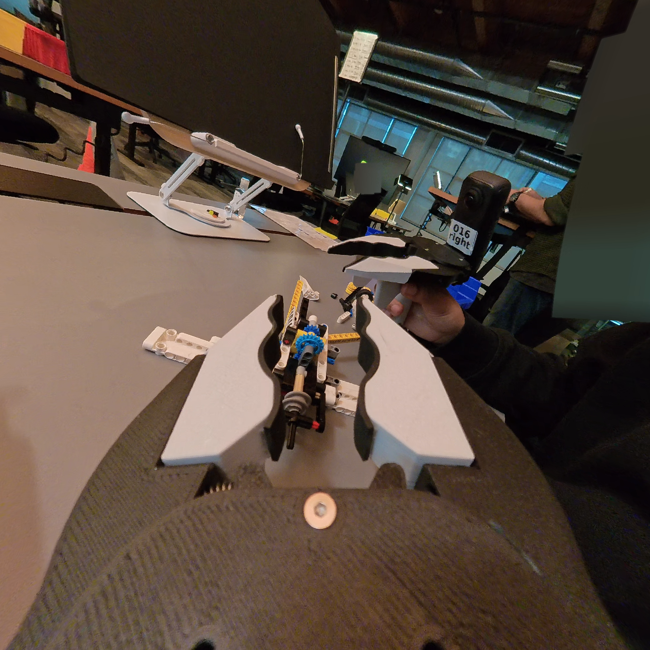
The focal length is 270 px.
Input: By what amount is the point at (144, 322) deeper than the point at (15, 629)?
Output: It's 14.4 centimetres deeper.
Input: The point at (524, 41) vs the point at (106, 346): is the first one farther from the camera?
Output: yes
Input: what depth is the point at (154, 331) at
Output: Depth: 21.6 centimetres.
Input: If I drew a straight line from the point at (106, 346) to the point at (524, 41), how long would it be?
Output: I'd say 548.4 centimetres.
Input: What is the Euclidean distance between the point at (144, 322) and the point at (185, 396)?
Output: Straight line: 19.6 centimetres.
